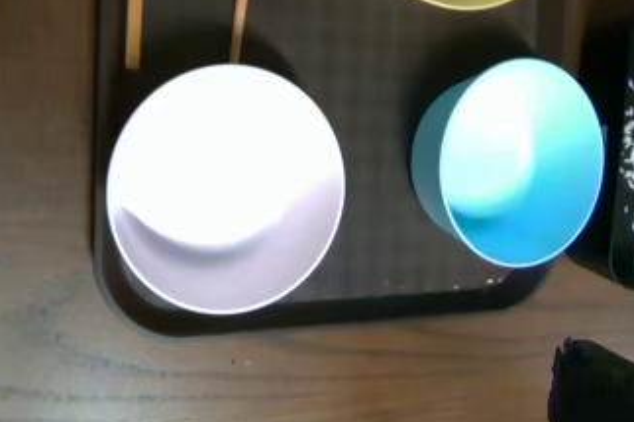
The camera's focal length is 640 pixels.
Q1. Suppose a robot must pull the cup at 509,134, not push it, so it lines up with the image centre. Which side of the cup at 509,134 should the gripper hold, right or left?
A1. left

Q2. To get the cup at 509,134 centred in the shot as soon as possible, should the camera turn right or left?
A2. right

